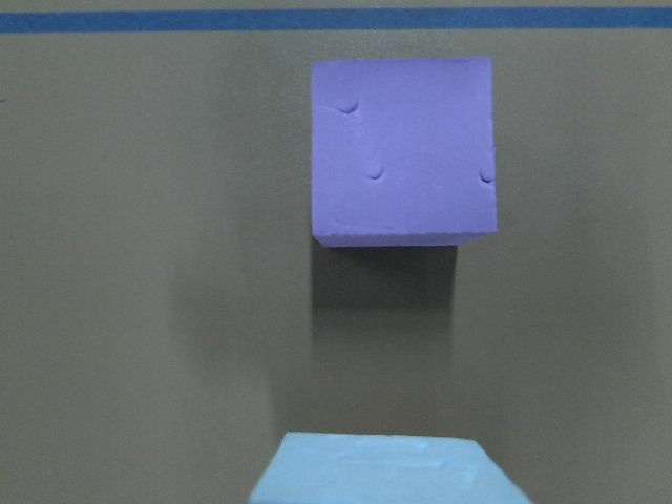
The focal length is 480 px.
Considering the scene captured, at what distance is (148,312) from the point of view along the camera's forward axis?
0.222 metres

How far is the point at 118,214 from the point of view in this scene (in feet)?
0.739

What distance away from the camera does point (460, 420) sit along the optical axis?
21.5cm

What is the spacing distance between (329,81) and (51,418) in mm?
194

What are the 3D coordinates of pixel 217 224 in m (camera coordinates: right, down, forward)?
(-0.055, -0.012, 0.223)

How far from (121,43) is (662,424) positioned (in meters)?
0.302

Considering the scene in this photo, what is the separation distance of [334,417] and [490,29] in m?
0.191

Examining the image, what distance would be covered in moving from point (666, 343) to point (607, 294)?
3.3 cm

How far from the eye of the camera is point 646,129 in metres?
0.219

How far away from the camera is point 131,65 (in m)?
0.229

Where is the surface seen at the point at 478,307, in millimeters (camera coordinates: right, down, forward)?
(64, 26, 217)

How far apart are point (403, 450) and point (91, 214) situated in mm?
175

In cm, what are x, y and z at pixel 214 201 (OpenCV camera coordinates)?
(-5.6, -2.3, 22.4)

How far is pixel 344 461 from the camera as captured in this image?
5.23 inches

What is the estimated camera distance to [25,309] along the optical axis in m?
0.225

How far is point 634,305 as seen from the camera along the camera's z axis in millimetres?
215

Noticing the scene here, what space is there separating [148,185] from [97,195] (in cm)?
2.5

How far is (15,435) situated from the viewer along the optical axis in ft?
0.727
